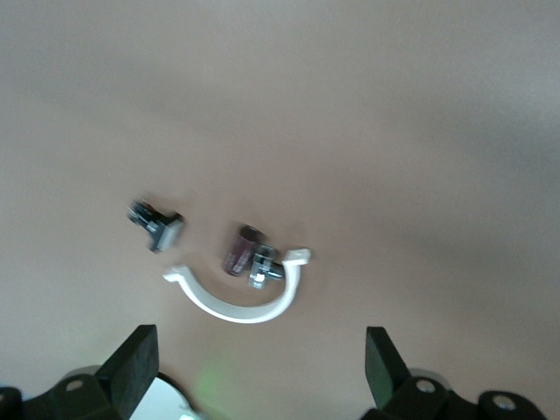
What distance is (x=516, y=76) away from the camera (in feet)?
1.005

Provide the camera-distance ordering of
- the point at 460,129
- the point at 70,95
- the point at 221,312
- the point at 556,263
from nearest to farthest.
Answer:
the point at 460,129 < the point at 556,263 < the point at 70,95 < the point at 221,312

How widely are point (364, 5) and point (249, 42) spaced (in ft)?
0.363

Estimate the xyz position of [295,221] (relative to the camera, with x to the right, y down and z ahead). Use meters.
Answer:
(0.019, 0.013, 0.418)

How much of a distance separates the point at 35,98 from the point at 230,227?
27.7cm

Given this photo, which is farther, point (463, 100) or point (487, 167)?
point (487, 167)

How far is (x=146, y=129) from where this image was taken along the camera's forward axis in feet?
1.334

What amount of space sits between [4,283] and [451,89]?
708 mm

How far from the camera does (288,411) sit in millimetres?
577

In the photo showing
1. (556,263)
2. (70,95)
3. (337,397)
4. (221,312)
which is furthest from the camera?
(337,397)

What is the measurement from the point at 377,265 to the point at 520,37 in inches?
10.26

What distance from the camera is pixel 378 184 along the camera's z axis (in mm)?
377

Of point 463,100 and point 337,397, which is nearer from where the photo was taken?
point 463,100

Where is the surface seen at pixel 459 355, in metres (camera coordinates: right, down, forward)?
(0.234, 0.190, 0.453)

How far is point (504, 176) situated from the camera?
345mm

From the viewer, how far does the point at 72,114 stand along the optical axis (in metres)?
0.419

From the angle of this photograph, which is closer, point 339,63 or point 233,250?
point 339,63

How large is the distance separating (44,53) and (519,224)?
1.790 feet

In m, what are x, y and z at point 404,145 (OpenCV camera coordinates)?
(0.125, -0.065, 0.353)

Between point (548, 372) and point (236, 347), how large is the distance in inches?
16.33

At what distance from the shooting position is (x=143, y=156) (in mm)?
423

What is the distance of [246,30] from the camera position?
338mm

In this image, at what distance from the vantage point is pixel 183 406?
613 millimetres
